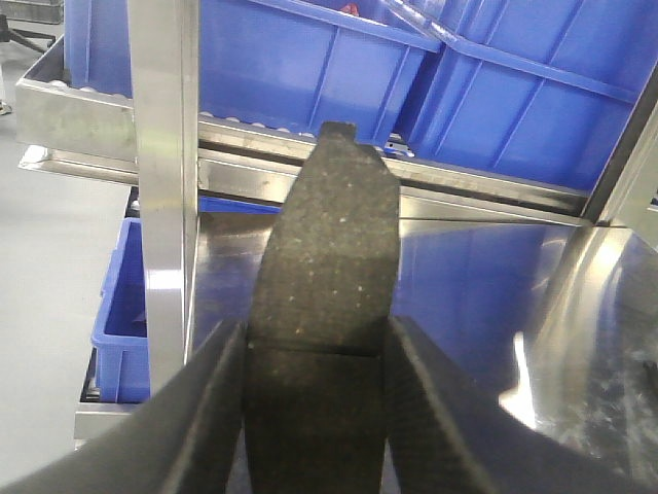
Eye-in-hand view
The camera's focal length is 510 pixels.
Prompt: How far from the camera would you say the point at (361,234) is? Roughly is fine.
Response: Looks like 12 cm.

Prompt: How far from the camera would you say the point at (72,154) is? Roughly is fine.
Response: Looks like 62 cm.

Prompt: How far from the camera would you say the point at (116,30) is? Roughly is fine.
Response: Looks like 59 cm.

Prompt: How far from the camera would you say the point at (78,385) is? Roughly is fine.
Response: Looks like 130 cm.

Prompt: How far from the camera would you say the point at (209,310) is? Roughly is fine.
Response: Looks like 48 cm.

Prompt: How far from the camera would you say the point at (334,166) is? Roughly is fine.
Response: Looks like 12 cm.

